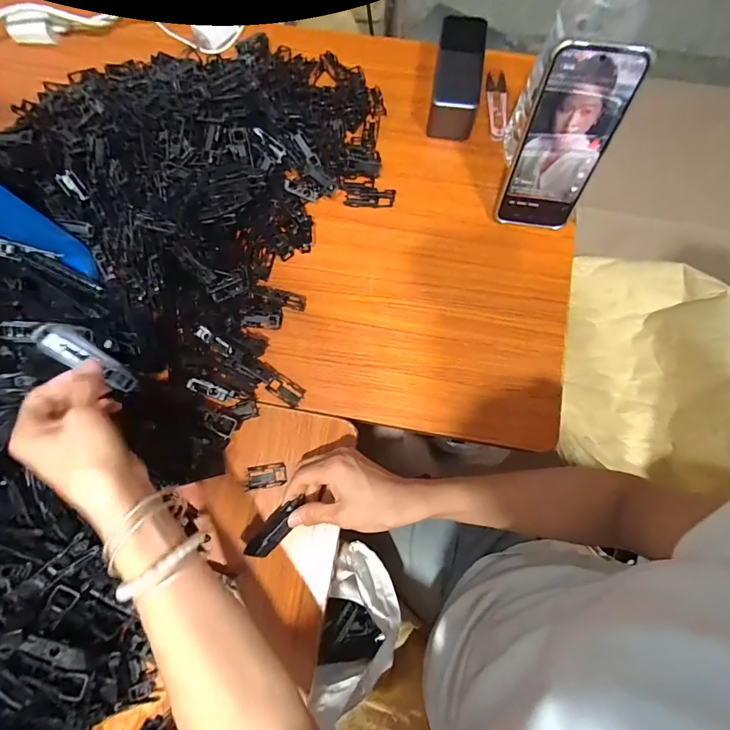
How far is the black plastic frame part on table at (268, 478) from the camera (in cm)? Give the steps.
Opposite edges: (244, 479), (287, 473)
Actual size across the line of sight ~ 4.3 cm
Apparent size = sqrt((287 - 244)**2 + (479 - 473)**2) = 43 px
Focal length ~ 390 px
Distance = focal length * actual size / apparent size = 390 * 4.3 / 43 = 39.0 cm
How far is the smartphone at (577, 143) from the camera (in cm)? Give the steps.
Opposite edges: (609, 43), (524, 225)
Actual size across the line of sight ~ 19.4 cm
Apparent size = sqrt((609 - 524)**2 + (225 - 43)**2) = 201 px
Distance = focal length * actual size / apparent size = 390 * 19.4 / 201 = 37.6 cm
